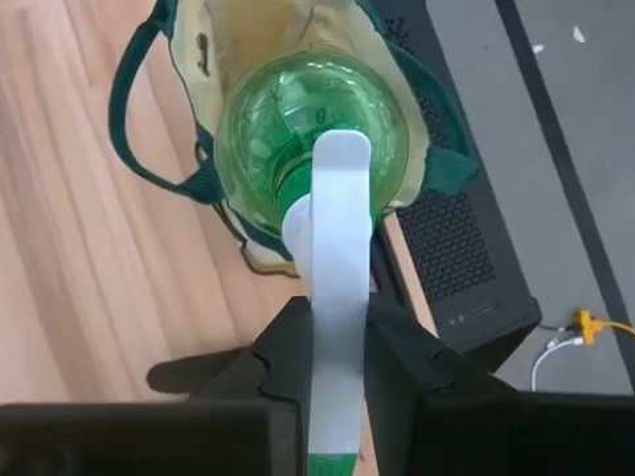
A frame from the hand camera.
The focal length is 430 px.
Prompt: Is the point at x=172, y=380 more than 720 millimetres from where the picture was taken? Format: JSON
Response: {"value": false}

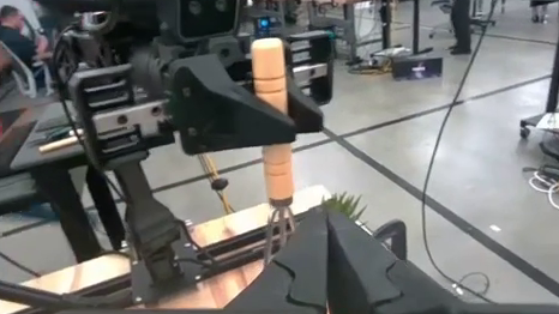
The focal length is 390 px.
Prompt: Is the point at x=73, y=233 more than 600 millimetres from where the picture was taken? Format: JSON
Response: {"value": true}

